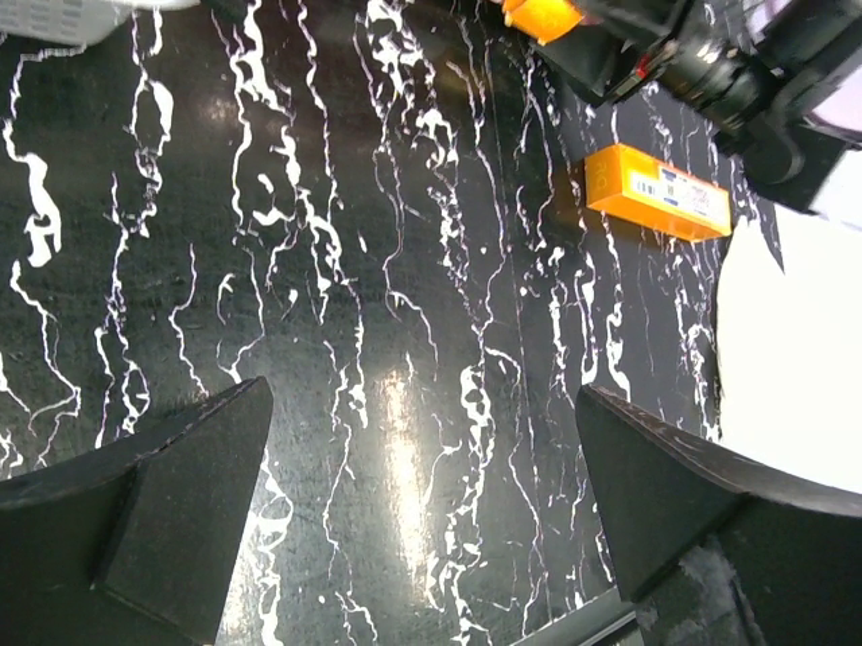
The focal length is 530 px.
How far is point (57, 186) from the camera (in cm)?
24.8
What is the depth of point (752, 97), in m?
0.410
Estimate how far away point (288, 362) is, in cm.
30.3
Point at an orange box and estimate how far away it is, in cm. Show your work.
Location: (633, 187)
Opposite edges: (648, 226), (668, 166)
Size in the image = √((668 − 648)² + (226 − 166)²) = 63 px
Actual size ≈ 5.8 cm
Distance = focal length × actual size / size in the image = 530 × 5.8 / 63 = 48.8 cm
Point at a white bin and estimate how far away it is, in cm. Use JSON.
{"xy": [58, 20], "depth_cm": 22.4}
